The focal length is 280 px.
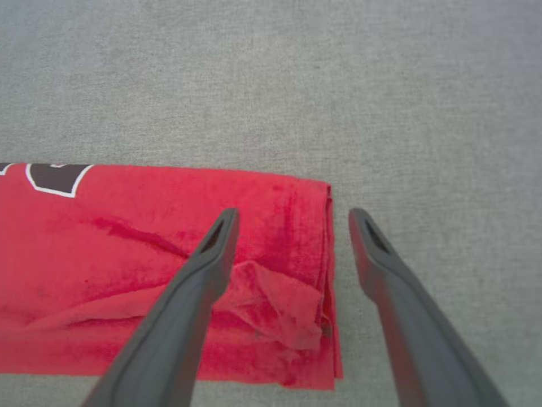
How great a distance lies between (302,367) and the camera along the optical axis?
143 mm

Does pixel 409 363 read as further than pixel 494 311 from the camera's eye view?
No

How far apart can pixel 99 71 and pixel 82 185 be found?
97mm

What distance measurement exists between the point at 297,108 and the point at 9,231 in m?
0.20

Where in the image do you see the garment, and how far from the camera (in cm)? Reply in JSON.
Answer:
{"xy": [99, 254], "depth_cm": 16.3}

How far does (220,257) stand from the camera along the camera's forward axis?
0.276ft

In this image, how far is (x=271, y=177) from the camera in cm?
15.5

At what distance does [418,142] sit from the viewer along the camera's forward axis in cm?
16.4

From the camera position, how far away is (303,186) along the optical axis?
150 millimetres

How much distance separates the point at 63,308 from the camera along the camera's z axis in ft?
0.53

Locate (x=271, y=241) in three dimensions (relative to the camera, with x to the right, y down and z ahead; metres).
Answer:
(0.000, 0.020, 0.147)

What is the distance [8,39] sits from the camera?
24.2 cm

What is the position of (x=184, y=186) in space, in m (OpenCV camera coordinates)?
(-0.049, -0.010, 0.160)

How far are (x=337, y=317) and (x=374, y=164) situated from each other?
0.09m

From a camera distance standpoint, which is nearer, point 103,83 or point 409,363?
point 409,363

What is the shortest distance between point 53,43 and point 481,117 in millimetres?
327

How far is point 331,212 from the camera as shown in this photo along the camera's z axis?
15.4 cm

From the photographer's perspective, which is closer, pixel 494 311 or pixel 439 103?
pixel 494 311
